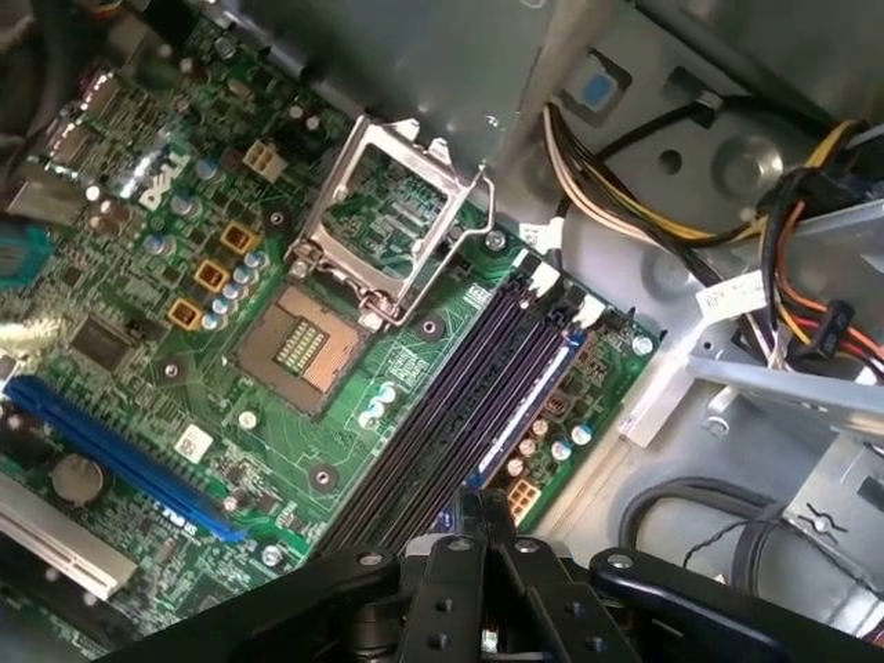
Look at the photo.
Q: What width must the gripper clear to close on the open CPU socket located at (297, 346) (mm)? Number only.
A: 40
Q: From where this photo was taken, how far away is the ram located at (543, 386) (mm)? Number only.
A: 207
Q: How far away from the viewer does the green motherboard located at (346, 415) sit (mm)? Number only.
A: 220
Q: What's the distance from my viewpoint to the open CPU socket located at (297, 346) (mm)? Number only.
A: 218
